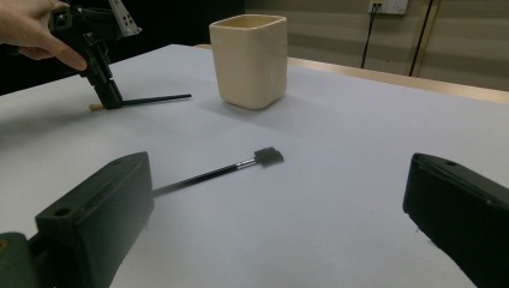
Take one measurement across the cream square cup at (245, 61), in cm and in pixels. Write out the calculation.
Physical span ≈ 9.7 cm
Edge pixels: (214, 61), (286, 61)
Span in pixels = 286 − 214 = 72 px
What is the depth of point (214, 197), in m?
0.238
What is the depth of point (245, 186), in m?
0.247
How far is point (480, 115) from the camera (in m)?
0.318
